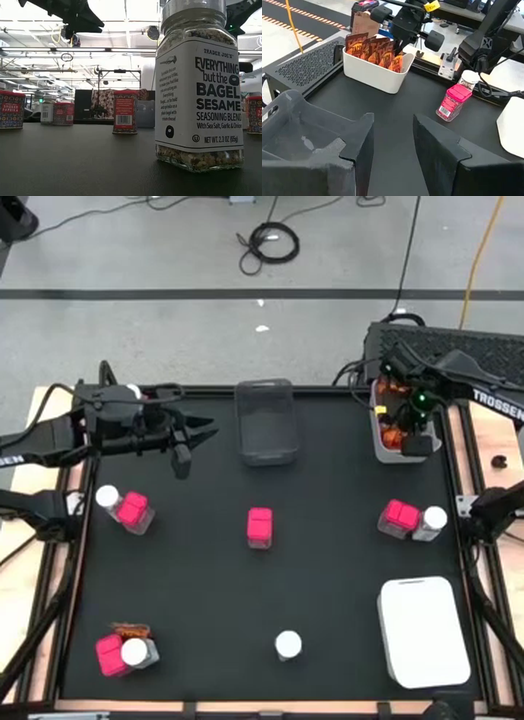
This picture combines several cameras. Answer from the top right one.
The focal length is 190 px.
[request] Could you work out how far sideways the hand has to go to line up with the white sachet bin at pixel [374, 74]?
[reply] 15 millimetres left
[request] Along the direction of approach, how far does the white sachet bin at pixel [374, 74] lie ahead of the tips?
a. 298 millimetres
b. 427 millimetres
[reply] b
